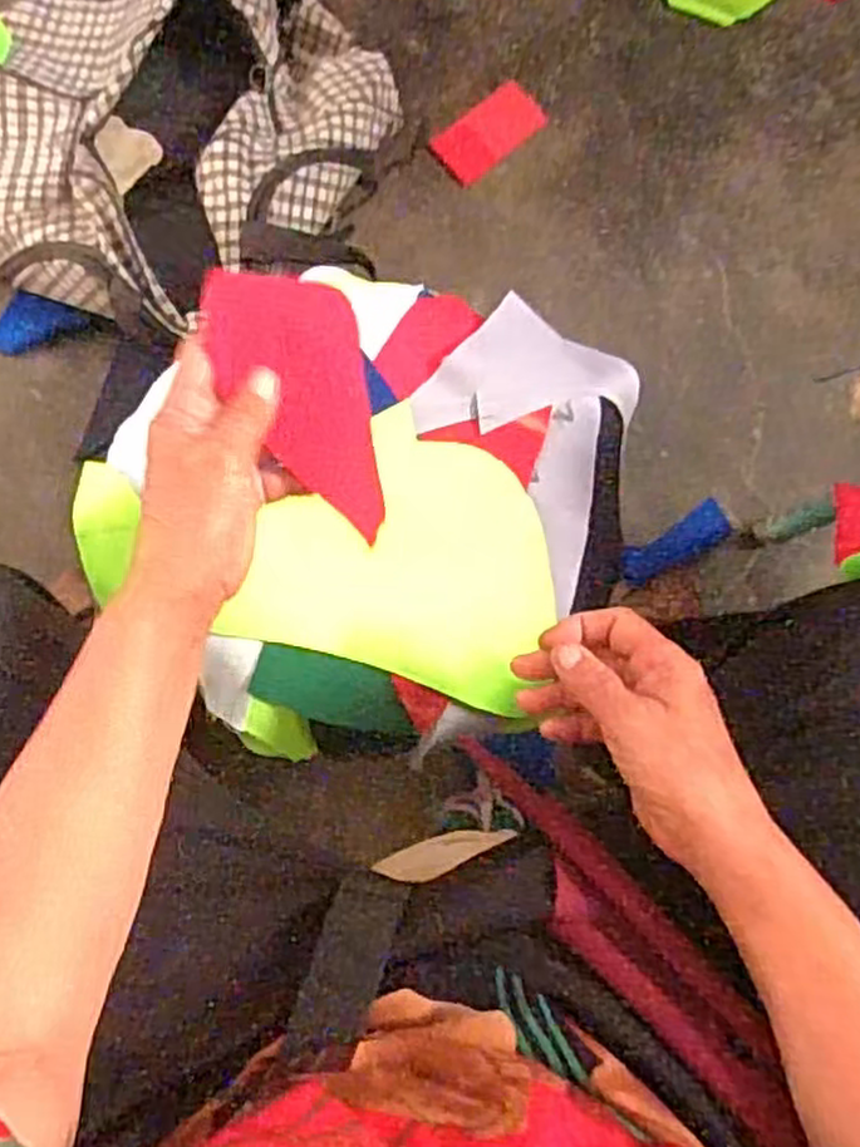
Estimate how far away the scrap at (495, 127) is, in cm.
104.0
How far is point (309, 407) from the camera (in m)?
0.46
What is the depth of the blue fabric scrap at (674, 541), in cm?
95.9
